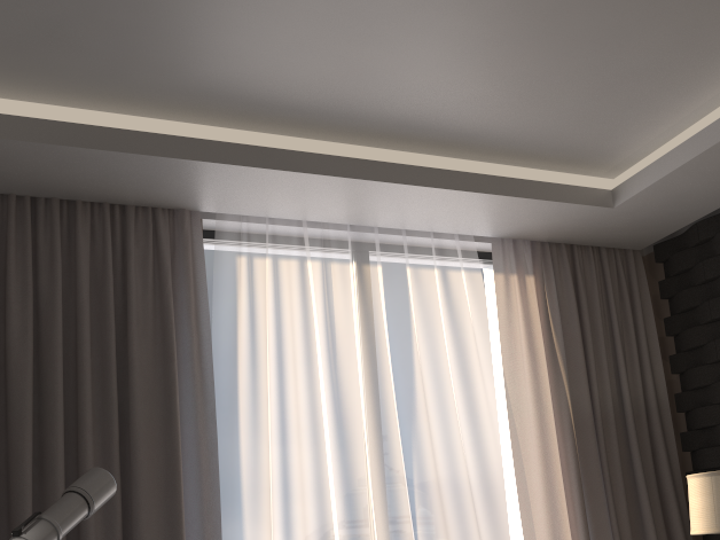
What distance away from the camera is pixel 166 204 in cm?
422

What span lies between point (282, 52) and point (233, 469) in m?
1.72

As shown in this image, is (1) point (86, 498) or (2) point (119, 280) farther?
(2) point (119, 280)

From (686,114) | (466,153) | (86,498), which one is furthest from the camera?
(466,153)

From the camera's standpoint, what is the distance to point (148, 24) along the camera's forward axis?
3.16 meters

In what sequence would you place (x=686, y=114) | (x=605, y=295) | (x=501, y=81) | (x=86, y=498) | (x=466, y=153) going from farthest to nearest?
1. (x=605, y=295)
2. (x=466, y=153)
3. (x=686, y=114)
4. (x=501, y=81)
5. (x=86, y=498)

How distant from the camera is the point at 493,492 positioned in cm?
462

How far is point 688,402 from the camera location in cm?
498

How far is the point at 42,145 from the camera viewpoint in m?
3.56

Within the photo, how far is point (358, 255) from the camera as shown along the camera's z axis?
467 cm

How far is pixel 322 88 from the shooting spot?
3661 mm

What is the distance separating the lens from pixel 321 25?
322cm

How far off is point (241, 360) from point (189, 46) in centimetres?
147

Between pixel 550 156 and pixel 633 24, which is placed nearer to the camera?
pixel 633 24

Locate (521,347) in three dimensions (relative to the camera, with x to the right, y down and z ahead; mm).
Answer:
(785, 380, 4860)

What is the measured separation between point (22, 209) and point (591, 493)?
286cm

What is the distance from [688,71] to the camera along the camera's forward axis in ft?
12.1

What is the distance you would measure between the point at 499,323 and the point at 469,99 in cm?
142

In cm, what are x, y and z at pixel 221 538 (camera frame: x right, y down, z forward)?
(-54, 105, 397)

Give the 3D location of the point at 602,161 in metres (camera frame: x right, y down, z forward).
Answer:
(1.11, -0.50, 4.54)

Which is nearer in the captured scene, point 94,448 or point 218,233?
point 94,448

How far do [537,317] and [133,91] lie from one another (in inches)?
90.3

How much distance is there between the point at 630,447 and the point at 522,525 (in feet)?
2.44
